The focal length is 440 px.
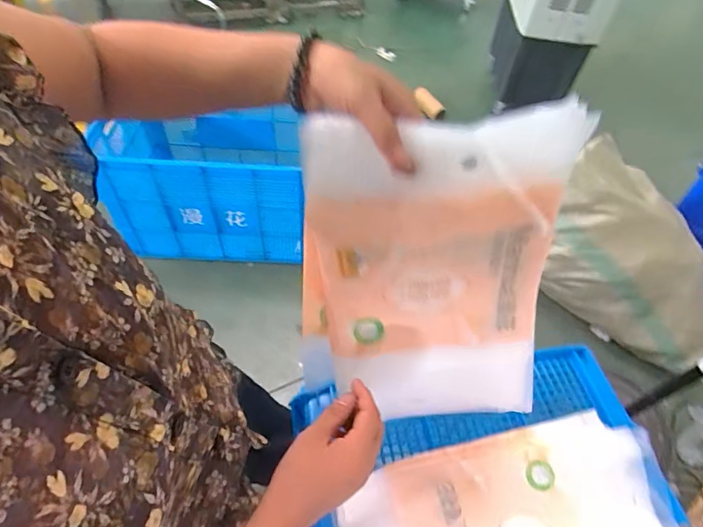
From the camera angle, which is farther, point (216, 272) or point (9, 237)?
point (216, 272)

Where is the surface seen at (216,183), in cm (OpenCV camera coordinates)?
(-43.8, -25.9, 141.6)

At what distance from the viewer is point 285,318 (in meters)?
1.58

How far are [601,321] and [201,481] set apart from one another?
5.216 ft

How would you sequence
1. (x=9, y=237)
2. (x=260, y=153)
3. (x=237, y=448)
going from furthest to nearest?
1. (x=260, y=153)
2. (x=237, y=448)
3. (x=9, y=237)

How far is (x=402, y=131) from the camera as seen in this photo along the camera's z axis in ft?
1.15

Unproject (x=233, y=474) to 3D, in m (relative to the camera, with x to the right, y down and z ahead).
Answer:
(-0.102, 0.183, 0.377)

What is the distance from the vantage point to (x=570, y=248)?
1.49m

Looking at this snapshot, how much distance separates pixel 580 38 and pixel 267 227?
181.5 centimetres

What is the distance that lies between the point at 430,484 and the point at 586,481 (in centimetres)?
20.9

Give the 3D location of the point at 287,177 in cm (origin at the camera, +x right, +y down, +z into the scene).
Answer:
(-20.3, -27.3, 138.6)

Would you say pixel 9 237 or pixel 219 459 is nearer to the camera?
pixel 9 237

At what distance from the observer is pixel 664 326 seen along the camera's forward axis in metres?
1.45

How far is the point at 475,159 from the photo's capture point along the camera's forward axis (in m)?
0.36

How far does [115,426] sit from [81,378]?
0.116 ft

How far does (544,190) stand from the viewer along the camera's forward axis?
0.38 metres

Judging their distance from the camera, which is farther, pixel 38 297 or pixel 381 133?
pixel 381 133

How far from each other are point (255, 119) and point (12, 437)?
5.700 feet

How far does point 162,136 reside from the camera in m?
1.85

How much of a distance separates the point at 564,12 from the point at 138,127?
195.6cm

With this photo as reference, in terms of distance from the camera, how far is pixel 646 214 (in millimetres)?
1484

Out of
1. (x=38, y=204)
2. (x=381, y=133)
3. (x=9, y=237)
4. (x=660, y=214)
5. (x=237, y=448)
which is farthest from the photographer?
(x=660, y=214)

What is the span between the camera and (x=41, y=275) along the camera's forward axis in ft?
0.74
